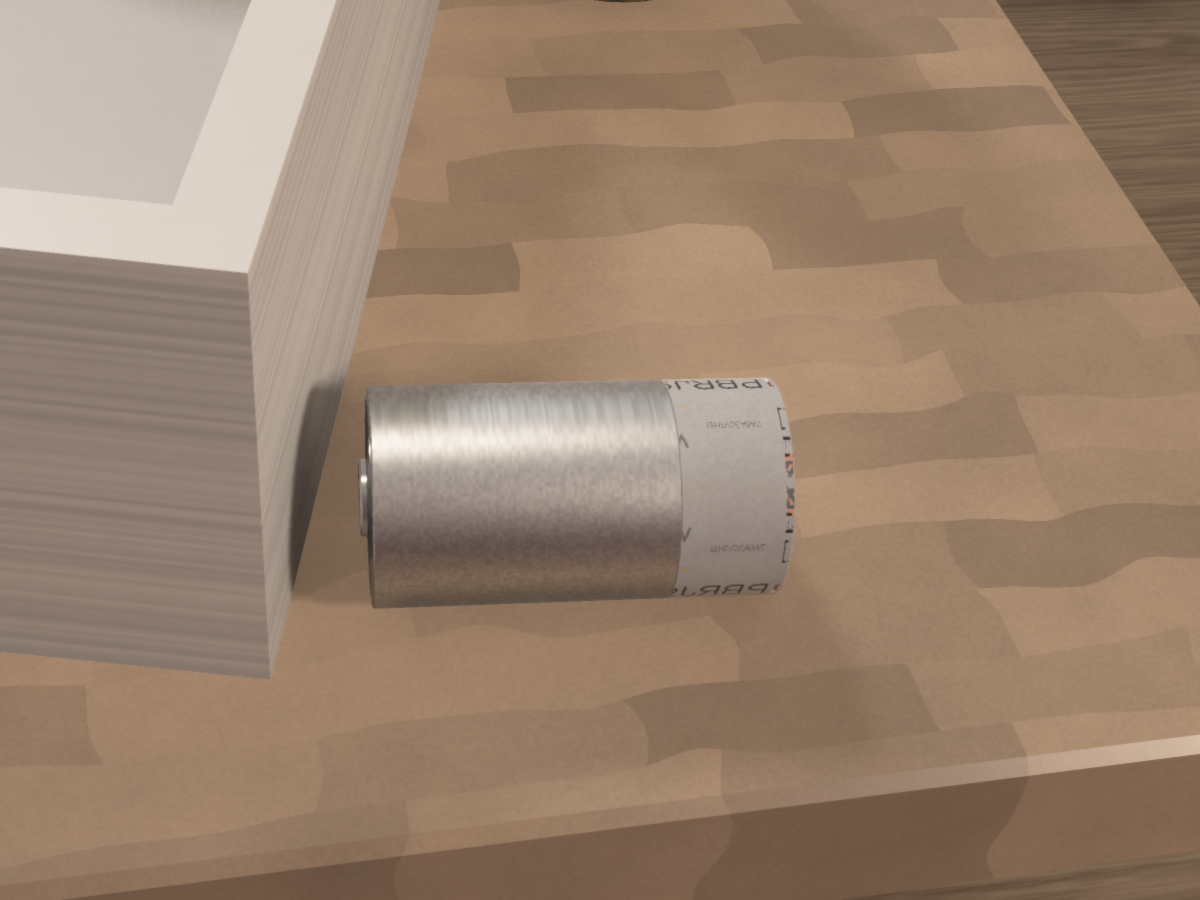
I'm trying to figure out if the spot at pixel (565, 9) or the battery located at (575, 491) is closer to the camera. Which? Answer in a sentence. Of the spot at pixel (565, 9) and the battery located at (575, 491), nearest the camera position is the battery located at (575, 491).
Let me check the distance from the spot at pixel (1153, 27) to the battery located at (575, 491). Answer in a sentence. The distance separating the spot at pixel (1153, 27) and the battery located at (575, 491) is roughly 162.1 centimeters.
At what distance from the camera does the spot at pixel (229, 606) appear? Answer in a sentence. The camera sees the spot at pixel (229, 606) at a depth of 27.6 centimeters.
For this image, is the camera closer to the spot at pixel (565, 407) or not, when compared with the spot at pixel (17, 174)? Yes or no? Yes.
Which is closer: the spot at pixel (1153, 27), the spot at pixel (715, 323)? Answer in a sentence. Between the spot at pixel (1153, 27) and the spot at pixel (715, 323), the one more in the foreground is the spot at pixel (715, 323).
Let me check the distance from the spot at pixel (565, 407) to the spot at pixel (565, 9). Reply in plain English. Straight-line distance, the spot at pixel (565, 407) to the spot at pixel (565, 9): 16.9 centimeters.
